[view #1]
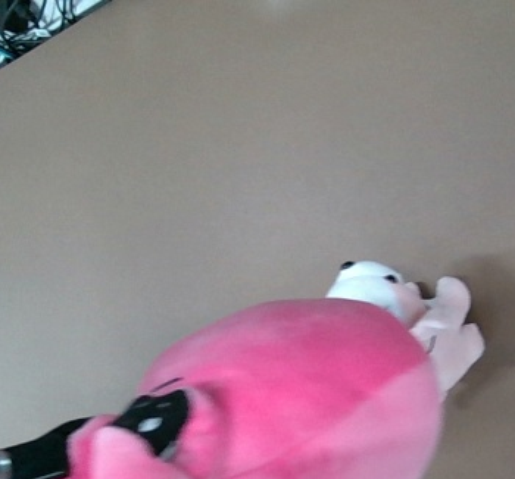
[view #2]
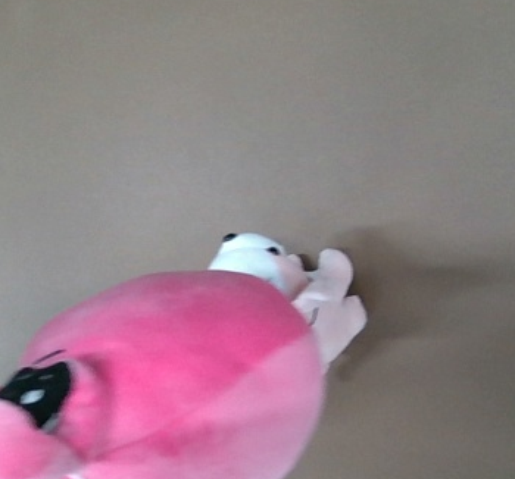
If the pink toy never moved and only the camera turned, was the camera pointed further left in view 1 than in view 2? yes
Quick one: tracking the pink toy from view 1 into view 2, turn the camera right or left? left
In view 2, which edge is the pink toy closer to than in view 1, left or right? left
